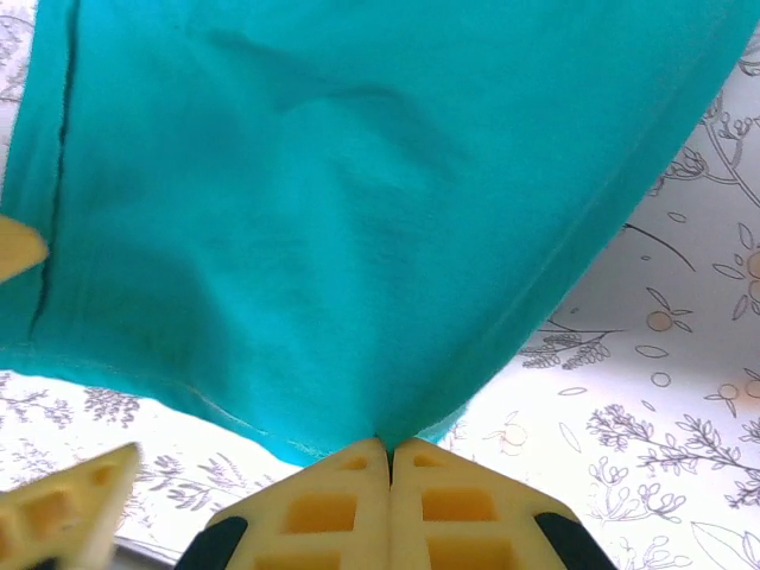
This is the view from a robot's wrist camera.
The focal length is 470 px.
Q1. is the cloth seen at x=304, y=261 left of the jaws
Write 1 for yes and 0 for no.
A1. 1

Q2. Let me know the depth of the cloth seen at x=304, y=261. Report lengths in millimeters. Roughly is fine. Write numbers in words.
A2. Two hundred fourteen millimetres

